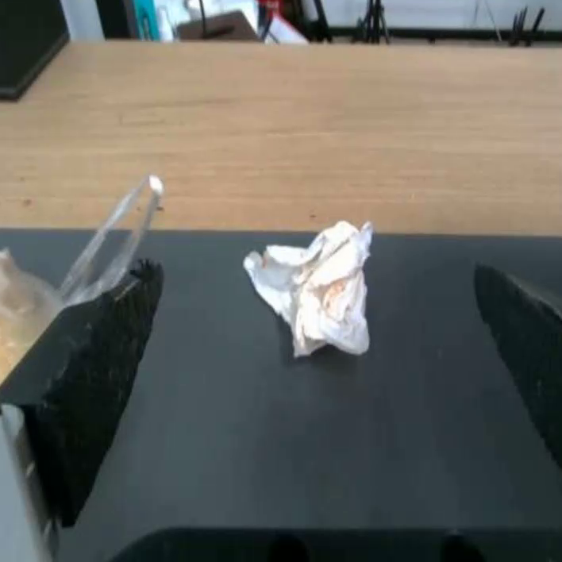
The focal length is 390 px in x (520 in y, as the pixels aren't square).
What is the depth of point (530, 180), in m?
0.293
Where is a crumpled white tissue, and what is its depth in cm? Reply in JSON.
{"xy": [320, 289], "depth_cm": 18.7}
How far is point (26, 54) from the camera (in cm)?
37.6
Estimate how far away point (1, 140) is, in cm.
31.3
